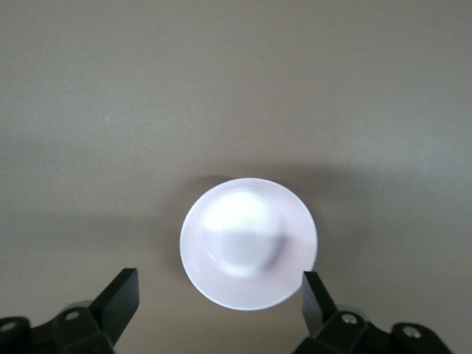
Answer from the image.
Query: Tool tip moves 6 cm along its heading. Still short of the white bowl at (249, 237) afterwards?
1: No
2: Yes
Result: 2: Yes
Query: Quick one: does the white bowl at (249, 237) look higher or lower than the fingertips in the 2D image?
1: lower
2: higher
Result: 2: higher
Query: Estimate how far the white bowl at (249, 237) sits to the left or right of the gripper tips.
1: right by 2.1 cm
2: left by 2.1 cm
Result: 1: right by 2.1 cm
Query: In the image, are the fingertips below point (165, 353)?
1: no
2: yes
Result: 1: no
